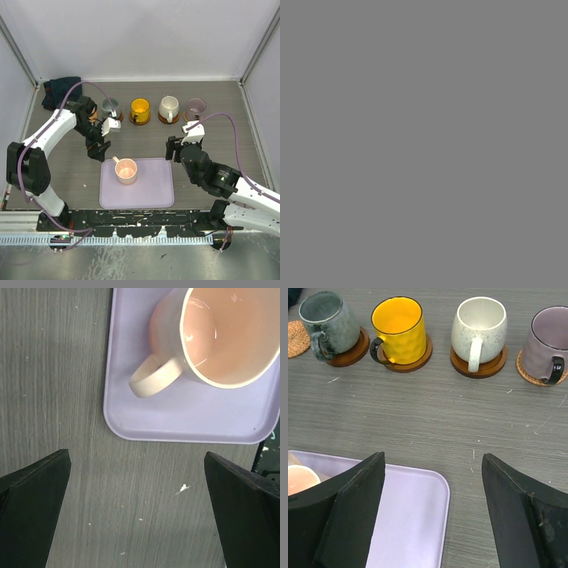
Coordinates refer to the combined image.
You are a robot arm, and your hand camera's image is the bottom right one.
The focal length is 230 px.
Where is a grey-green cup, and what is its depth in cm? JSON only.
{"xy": [327, 323], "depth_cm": 39.2}
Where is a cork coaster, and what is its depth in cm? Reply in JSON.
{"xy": [532, 379], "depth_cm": 41.2}
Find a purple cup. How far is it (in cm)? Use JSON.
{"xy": [555, 340], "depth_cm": 39.0}
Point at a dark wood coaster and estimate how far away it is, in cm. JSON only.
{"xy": [350, 351], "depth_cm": 46.6}
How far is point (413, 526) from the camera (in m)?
0.336
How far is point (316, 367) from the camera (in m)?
0.474
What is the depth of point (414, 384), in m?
0.437
